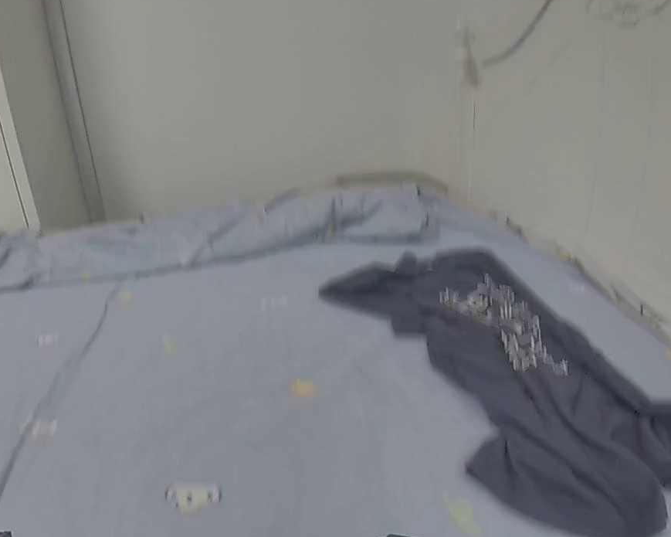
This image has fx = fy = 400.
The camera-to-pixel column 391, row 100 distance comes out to 1901 millimeters.
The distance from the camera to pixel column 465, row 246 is 1023 millimeters.
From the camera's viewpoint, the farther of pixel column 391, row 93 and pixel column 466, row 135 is pixel column 391, row 93.
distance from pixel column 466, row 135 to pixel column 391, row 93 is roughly 631 millimeters
